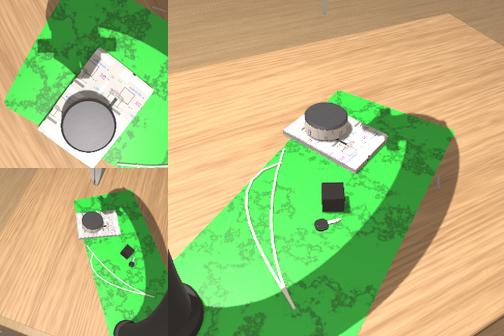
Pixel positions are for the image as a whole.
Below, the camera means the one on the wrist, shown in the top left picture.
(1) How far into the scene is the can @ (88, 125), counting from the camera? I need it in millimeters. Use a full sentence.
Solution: The can @ (88, 125) sits 305 millimeters from the camera.
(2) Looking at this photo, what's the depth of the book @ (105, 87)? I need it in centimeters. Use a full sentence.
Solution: Relative to the camera, the book @ (105, 87) sits at a depth of 34.0 centimeters.
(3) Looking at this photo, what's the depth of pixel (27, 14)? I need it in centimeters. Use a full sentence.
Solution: Along the camera's viewing axis, pixel (27, 14) is 35.1 centimeters out.
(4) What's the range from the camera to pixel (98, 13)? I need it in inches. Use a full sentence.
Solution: The camera sees pixel (98, 13) at a depth of 13.8 inches.
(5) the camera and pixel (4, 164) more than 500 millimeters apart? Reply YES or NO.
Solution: NO.
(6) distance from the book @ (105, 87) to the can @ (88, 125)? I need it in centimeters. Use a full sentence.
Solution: The distance separating the book @ (105, 87) and the can @ (88, 125) is roughly 7.1 centimeters.
